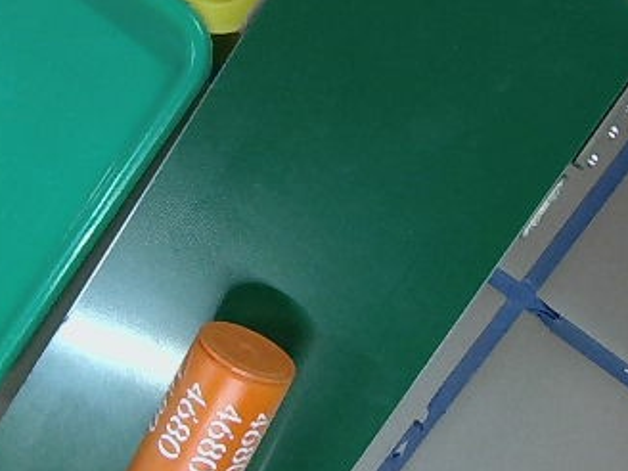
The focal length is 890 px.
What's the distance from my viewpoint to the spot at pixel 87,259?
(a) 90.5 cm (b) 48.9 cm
(b)
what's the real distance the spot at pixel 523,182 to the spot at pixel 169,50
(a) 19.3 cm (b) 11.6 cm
(a)
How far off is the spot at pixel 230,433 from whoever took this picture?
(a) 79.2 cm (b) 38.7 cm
(b)
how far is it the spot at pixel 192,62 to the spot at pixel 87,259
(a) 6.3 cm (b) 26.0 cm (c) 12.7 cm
(c)
